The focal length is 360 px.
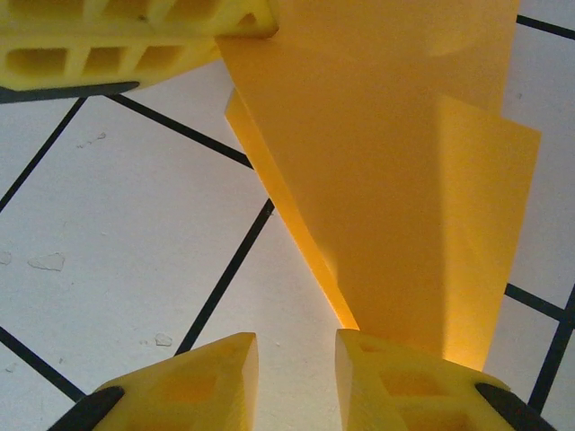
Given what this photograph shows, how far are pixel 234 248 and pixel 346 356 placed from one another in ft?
0.21

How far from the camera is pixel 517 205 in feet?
0.38

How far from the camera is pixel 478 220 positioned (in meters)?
0.11

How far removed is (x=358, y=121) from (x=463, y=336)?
8.0 centimetres

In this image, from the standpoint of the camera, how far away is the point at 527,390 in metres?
0.10

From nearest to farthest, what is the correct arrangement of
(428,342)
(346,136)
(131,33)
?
(131,33), (428,342), (346,136)

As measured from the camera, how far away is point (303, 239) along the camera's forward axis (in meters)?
0.12

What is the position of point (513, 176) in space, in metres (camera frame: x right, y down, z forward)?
(0.075, -0.014, 0.117)

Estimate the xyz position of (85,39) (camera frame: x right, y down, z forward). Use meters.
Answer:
(-0.034, -0.031, 0.060)

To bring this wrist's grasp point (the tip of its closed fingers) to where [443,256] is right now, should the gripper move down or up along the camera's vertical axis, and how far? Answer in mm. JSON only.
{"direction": "up", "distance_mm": 23}

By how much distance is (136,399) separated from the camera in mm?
61

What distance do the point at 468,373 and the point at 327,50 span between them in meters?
0.13

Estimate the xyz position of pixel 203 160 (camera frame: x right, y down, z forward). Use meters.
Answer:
(-0.033, -0.023, 0.138)

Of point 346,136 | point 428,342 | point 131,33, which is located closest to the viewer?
point 131,33

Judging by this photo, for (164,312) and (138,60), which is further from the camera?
(164,312)

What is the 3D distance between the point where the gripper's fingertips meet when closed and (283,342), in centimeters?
2.3

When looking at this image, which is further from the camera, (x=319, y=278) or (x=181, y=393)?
(x=319, y=278)

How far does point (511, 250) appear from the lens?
11.2cm

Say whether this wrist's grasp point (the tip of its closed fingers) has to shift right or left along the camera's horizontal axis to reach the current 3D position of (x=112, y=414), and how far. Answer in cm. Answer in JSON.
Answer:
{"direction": "left", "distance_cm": 3.0}

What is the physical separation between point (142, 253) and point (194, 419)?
3.38 inches

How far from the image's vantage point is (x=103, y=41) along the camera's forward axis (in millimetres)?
62

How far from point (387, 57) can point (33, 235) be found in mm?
155

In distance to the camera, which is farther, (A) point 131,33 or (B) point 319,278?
(B) point 319,278

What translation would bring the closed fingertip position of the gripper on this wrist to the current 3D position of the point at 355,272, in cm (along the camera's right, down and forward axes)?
(1.9, -1.8, 1.8)

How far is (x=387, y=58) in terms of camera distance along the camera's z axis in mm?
136

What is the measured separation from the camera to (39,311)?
0.13m

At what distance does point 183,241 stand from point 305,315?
0.169 feet
